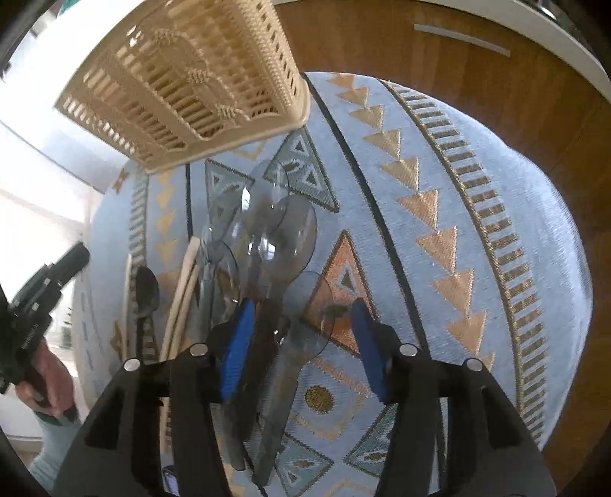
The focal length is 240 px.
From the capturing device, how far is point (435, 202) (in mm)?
127

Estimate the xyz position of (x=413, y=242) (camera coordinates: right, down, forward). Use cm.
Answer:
(6.3, -0.3, 12.6)

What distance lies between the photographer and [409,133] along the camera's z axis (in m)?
0.141

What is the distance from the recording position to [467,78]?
0.715ft

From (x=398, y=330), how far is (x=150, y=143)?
237 millimetres

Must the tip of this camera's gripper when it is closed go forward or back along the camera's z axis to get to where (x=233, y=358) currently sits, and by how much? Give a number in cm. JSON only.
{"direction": "back", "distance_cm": 5.2}

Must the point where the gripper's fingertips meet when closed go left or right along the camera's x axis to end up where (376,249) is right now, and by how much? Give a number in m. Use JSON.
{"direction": "right", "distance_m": 0.040}

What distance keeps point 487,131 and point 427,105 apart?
0.055 m

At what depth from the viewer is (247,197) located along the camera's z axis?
6.39 inches

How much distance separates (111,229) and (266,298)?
0.739ft

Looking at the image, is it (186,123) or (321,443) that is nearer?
(321,443)

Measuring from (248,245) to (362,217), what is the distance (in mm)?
75

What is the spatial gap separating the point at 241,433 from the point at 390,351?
125 millimetres

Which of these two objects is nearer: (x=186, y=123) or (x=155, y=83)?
(x=155, y=83)

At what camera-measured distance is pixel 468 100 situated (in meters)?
0.255

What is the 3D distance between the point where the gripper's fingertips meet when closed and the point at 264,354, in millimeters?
38

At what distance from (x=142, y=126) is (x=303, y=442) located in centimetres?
25.7

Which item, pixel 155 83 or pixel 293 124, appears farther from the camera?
pixel 293 124

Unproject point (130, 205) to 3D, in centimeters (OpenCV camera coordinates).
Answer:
(-19.6, -4.9, 20.8)

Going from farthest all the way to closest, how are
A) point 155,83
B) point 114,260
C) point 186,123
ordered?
point 114,260 > point 186,123 > point 155,83

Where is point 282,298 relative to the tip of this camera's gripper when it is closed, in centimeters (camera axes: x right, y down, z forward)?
(-1.4, -0.7, 0.9)

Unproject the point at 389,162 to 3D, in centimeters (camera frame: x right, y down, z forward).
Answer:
(5.6, -5.7, 14.1)

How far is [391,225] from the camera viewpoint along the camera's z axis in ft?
0.432

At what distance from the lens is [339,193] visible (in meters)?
0.145

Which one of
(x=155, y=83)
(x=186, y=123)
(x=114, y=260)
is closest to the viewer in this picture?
(x=155, y=83)

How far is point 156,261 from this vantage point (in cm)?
17.4

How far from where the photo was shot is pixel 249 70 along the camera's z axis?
110 millimetres
